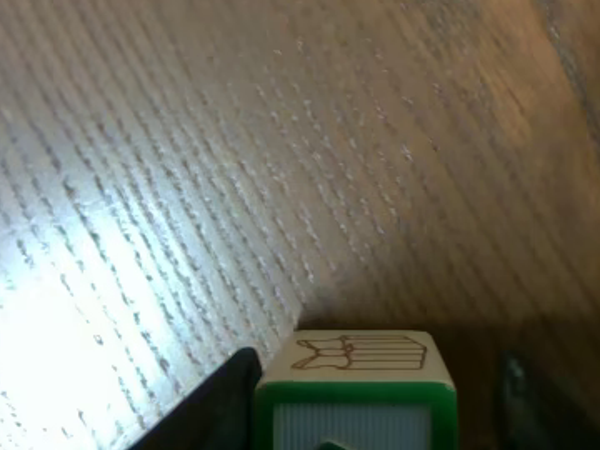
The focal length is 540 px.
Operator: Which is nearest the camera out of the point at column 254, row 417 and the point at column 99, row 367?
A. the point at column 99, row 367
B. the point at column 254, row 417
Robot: B
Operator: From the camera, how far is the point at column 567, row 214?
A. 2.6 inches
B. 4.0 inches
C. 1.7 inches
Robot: B
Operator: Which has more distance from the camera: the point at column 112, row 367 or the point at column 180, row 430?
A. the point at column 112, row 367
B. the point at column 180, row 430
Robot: A
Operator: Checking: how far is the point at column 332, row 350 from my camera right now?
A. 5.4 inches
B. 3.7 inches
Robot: B
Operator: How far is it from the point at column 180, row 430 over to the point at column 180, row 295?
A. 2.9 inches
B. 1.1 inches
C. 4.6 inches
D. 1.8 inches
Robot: D
